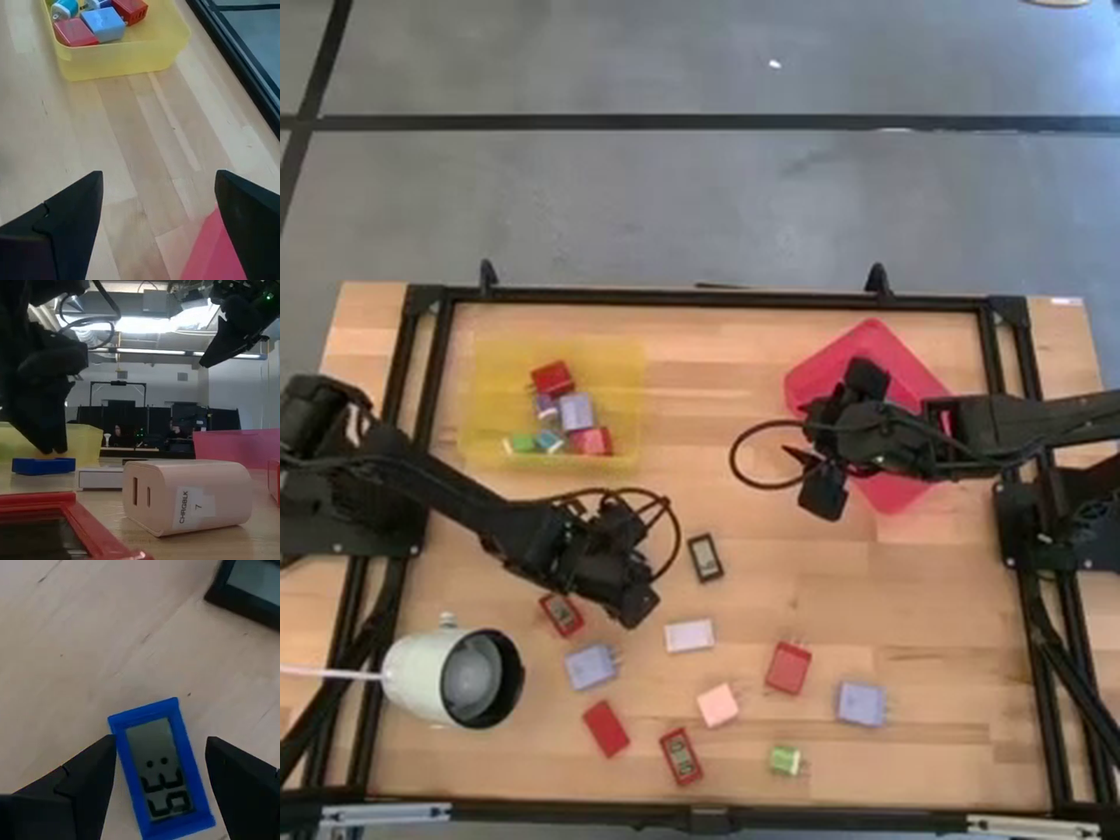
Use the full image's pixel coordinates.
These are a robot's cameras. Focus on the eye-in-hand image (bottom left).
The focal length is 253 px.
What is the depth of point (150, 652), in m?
0.136
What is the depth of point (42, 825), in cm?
4.3
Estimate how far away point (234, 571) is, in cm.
13.2
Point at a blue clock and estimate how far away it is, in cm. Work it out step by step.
Pixel: (159, 768)
Endpoints: (127, 782), (194, 761)
Size in pixels = sqrt((194 - 127)^2 + (782 - 761)^2) = 70 px
Actual size: about 3.3 cm
Distance from the camera = focal length * actual size / size in pixels = 253 * 3.3 / 70 = 11.9 cm
